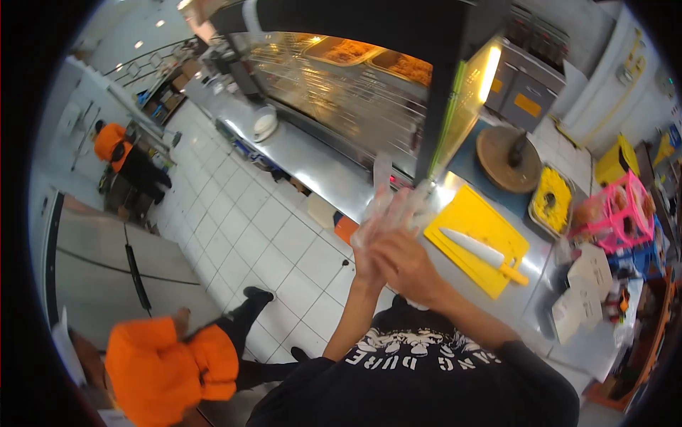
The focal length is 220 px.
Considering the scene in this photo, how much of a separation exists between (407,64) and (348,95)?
1.081ft

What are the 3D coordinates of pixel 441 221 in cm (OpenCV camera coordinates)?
(26.7, 3.2, 69.2)

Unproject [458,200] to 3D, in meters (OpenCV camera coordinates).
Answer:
(0.336, -0.040, 0.706)

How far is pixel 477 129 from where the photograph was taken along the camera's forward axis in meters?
0.803

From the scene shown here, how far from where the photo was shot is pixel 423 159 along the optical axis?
471 mm

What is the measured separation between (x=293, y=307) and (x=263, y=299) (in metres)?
0.230

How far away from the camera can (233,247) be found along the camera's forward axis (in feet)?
5.586

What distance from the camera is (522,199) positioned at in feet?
2.184

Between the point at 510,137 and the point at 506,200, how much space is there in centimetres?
25.0

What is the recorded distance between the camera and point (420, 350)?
0.289m

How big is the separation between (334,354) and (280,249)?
144.6 centimetres

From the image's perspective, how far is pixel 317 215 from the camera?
1.590 m

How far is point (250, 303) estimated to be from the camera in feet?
4.354

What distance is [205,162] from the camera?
6.628 ft

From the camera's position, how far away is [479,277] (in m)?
0.604

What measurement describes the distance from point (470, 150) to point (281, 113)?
856 mm

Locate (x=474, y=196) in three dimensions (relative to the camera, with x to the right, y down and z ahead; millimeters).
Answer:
(403, -54, 703)

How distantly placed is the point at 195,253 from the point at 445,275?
229.2cm
